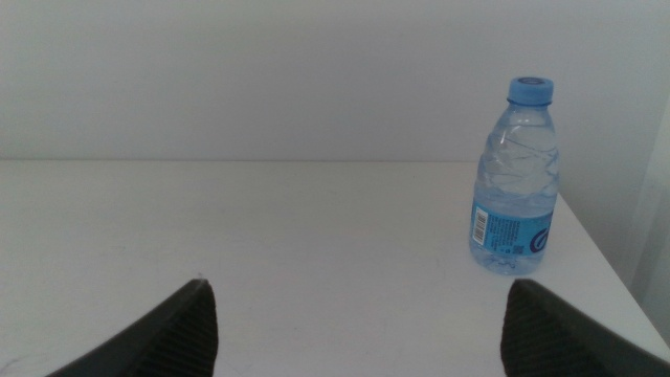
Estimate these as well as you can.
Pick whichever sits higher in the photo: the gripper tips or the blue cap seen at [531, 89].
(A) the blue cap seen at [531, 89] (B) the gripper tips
A
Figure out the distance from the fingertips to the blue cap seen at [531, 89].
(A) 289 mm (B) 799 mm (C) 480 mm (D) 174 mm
A
